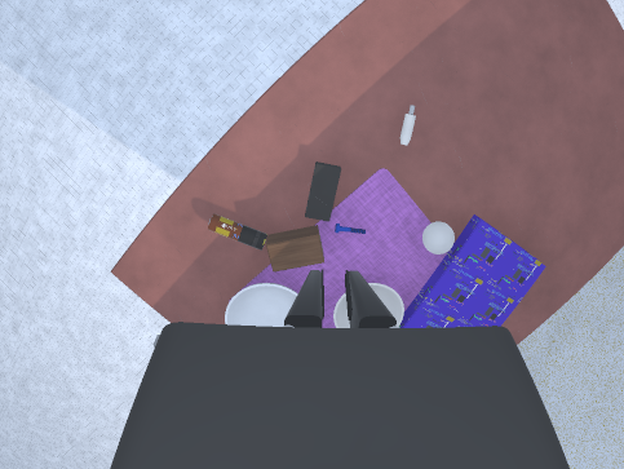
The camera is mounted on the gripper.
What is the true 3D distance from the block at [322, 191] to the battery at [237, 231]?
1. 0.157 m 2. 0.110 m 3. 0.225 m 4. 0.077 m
2.
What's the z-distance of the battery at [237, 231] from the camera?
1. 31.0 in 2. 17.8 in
2.
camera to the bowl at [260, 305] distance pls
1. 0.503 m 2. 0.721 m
1.
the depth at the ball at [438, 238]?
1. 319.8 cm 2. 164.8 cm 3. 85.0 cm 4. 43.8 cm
4.
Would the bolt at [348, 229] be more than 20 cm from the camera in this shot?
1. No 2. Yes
2.
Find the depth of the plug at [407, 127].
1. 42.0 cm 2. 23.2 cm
1.
